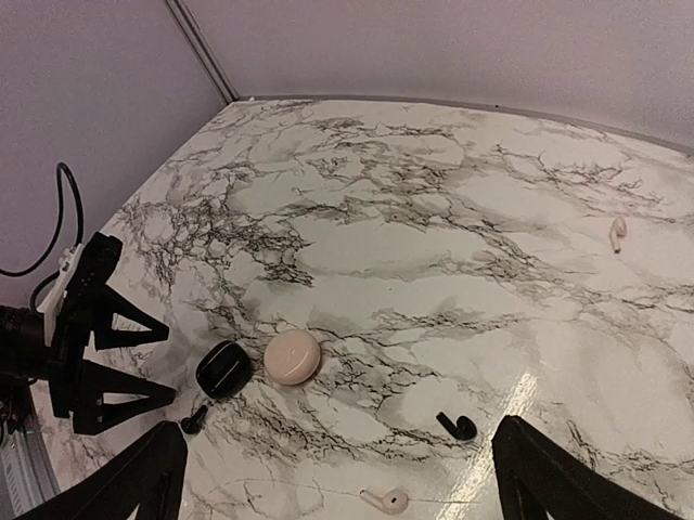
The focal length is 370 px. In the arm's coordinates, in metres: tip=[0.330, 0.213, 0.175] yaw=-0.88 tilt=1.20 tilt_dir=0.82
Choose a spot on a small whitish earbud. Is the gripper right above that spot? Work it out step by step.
Small whitish earbud: pixel (394, 503)
Spot straight below the gripper: (423, 491)
Error right in the image ~ -0.021 m
Error up in the image ~ -0.006 m
Image right, in the arm's axes = (cos(yaw), sin(yaw)) = (cos(-0.88), sin(-0.88)) = (0.637, -0.771)
Image up, in the arm's axes = (-sin(yaw), cos(yaw)) = (0.771, 0.637)
Move = error right * image right + error up * image up = -0.021 * (0.637, -0.771) + (-0.006) * (0.771, 0.637) = (-0.018, 0.012) m
New position = tip + move = (0.330, 0.213) + (-0.018, 0.012) = (0.312, 0.225) m
Distance to move = sqrt((-0.018)**2 + 0.012**2) = 0.022 m
Lined up (within 0.02 m)? 0.022 >= 0.02, so no
